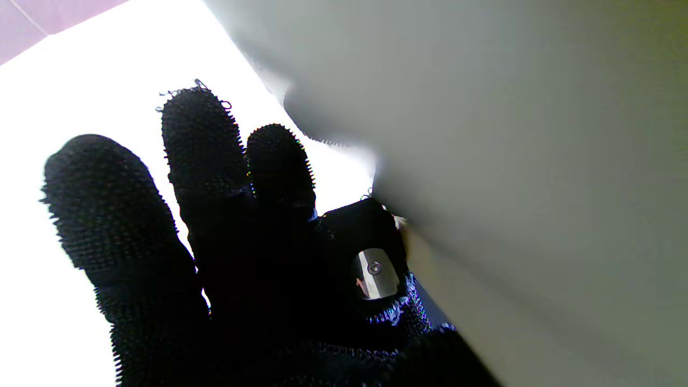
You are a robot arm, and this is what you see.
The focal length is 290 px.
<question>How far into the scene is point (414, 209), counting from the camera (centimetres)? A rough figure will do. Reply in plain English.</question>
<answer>Estimated at 8 cm.</answer>
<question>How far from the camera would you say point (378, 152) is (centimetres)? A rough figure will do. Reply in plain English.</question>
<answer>Looks like 8 cm.</answer>
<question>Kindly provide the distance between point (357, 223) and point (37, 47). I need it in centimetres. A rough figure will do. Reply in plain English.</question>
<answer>Just about 61 cm.</answer>
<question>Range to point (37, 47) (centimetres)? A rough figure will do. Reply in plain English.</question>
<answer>Somewhere near 43 cm.</answer>
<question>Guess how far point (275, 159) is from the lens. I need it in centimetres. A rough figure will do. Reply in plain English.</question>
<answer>Looks like 10 cm.</answer>
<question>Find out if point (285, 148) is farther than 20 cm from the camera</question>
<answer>Nope</answer>
